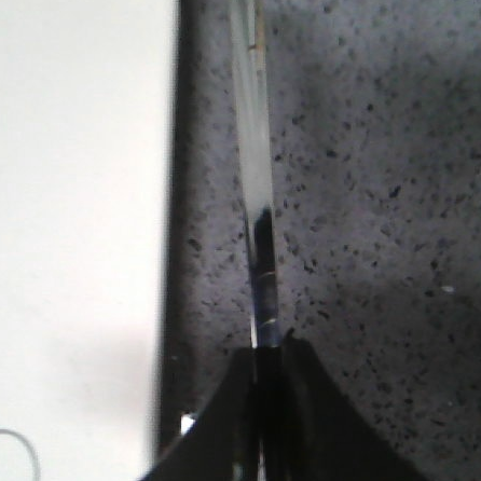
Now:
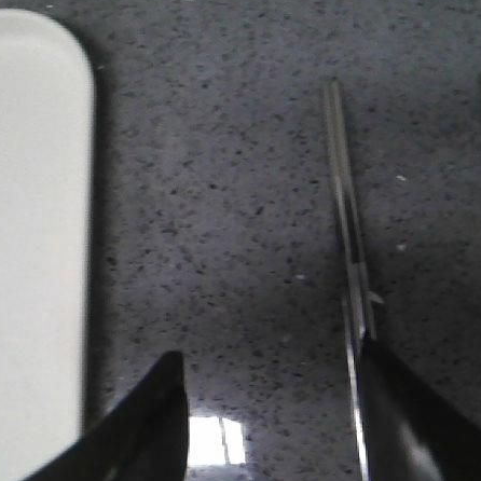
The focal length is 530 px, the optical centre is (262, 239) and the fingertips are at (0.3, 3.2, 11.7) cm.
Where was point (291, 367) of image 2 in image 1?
[430, 411]
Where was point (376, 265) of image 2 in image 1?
out of view
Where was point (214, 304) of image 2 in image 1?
[326, 315]
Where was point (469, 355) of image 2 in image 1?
out of view
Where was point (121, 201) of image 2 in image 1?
[209, 165]
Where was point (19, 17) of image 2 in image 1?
out of view
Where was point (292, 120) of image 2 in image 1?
[451, 64]
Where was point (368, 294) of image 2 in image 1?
out of view
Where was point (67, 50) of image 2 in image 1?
out of view
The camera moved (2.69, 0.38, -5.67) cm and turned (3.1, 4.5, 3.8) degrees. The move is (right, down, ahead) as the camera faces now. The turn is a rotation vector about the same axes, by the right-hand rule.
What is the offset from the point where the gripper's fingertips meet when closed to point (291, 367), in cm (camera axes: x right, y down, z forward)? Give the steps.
Same point in image 1: (430, 411)
Lens distortion: small
Corrected for the turn = (430, 411) rotated by (-3.1, -4.5, -3.8) degrees = (400, 429)
Shift in x = 400 - 291 = 109 px
Pixels from centre = 400 - 262 = 138 px
Depth = (focal length × move right - pixels from centre × move ahead) / shift = (530 × 2.69 - 138 × (-5.67)) / 109 = (1425.7 - (-782.46)) / 109 = 2208.16 / 109 = 20.3 cm
Right of the camera = (x - centre x) × depth / focal length = (291 - 262) × 20.3 / 530 = 1.1 cm
Down from the camera = (y - centre y) × depth / focal length = (367 - 239) × 20.3 / 530 = 4.9 cm
From the fingertips = (right, down, depth) - fingertips = (1.1, 4.9, 20.3) - (0.3, 3.2, 11.7) = (0.8, 1.7, 8.6) cm
Between the fingers? no
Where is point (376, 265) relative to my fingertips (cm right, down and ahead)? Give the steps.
Same point in image 1: out of view, so can't triangulate
Depth by eye ≈ 21.1 cm
Right of the camera = (x - centre x) × depth / focal length = (376 - 262) × 21.1 / 530 = 4.5 cm
Down from the camera = (y - centre y) × depth / focal length = (265 - 239) × 21.1 / 530 = 1.0 cm
From the fingertips = (right, down, depth) - fingertips = (4.5, 1.0, 21.1) - (0.3, 3.2, 11.7) = (4.2, -2.2, 9.4) cm
Between the fingers? no
